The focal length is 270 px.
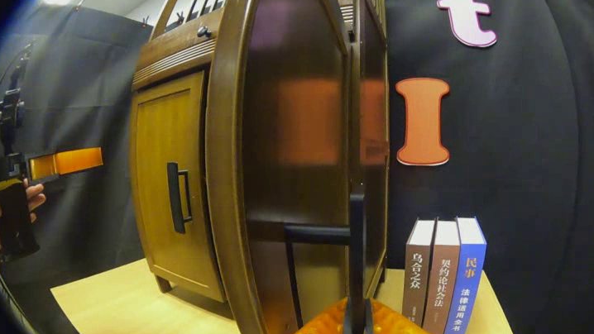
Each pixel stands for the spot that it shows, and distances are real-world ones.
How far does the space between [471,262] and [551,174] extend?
0.579 meters

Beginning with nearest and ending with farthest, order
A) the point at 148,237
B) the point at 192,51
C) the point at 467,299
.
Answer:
the point at 467,299, the point at 192,51, the point at 148,237

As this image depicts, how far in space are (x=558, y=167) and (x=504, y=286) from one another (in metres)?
0.491

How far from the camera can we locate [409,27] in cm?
71.1

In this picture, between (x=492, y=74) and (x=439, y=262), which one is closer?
(x=439, y=262)

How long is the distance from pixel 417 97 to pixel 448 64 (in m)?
0.173

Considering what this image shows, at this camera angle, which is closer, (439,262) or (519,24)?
(439,262)

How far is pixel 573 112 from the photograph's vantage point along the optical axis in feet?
1.519

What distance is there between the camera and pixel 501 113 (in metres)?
0.600

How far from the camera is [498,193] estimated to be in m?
0.613

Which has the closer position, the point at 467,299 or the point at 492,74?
the point at 467,299

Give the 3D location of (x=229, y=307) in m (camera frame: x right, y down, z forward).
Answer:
(-0.200, 0.411, 0.597)

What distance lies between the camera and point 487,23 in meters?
0.592

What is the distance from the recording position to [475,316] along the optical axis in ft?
1.331

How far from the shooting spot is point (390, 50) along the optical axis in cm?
74.1

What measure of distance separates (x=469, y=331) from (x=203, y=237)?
0.593 m

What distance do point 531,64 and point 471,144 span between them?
0.402m

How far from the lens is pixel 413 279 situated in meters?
0.346

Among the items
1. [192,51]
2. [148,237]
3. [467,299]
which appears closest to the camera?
[467,299]

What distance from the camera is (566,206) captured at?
48.9 cm

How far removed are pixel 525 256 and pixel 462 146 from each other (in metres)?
0.477

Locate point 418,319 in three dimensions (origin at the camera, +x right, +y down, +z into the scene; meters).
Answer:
(0.192, 0.297, 0.344)

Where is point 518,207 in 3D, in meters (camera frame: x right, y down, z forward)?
(0.658, 0.134, 0.581)
